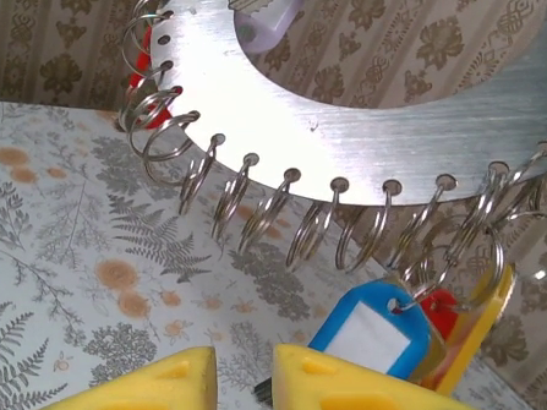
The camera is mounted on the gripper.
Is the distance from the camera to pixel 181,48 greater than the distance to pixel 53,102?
no
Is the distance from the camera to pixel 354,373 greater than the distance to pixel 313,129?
no
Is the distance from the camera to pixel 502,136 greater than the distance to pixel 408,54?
no
